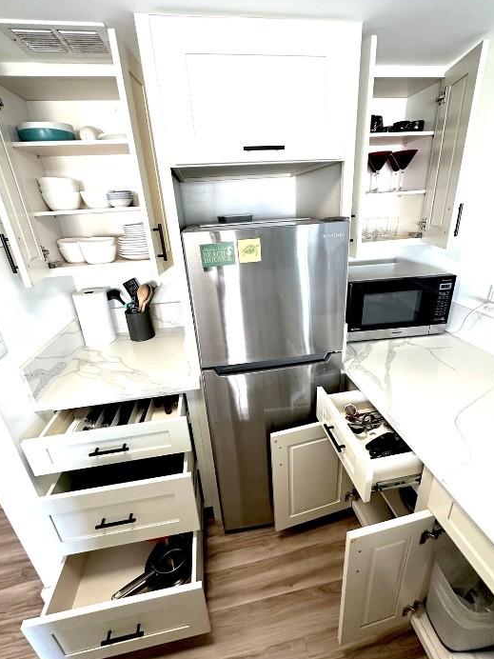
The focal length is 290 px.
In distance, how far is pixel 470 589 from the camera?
3.28 ft

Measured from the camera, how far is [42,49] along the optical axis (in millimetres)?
998

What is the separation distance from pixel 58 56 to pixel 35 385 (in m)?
1.22

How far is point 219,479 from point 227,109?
1.52 metres

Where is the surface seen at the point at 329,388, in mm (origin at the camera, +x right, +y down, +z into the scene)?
(386, 270, 1362)

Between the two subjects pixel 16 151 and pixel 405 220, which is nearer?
pixel 16 151

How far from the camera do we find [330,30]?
3.06 ft

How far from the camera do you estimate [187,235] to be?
1001mm

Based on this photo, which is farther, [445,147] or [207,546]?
[207,546]

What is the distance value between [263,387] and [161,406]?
51 centimetres

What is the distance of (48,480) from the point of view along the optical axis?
1.28m

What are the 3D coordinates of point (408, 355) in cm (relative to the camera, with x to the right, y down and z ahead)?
(77, 12, 137)

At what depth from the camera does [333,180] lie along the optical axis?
3.78 ft

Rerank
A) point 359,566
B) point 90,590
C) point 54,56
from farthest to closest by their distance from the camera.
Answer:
point 90,590, point 54,56, point 359,566

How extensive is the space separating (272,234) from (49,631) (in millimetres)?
1474

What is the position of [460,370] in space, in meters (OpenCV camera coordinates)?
(0.91, 0.18, 1.23)

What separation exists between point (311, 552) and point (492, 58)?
237 centimetres

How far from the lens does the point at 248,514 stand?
1549 mm

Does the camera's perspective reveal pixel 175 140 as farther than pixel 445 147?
No

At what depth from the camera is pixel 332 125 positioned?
1017 millimetres

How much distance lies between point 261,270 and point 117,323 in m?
1.00

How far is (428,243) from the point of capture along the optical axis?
4.45 feet

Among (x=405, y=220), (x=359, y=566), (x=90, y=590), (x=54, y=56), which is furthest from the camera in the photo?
(x=405, y=220)
